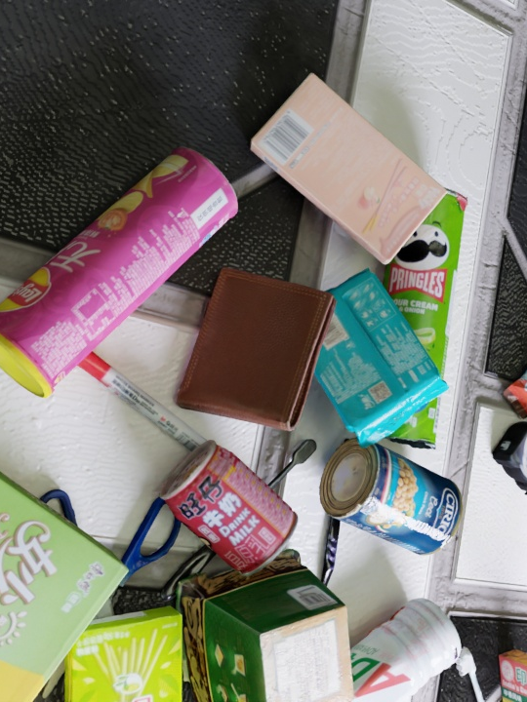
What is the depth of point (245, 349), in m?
0.712
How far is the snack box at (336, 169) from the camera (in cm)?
77.6
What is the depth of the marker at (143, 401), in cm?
70.7
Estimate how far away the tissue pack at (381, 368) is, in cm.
76.2
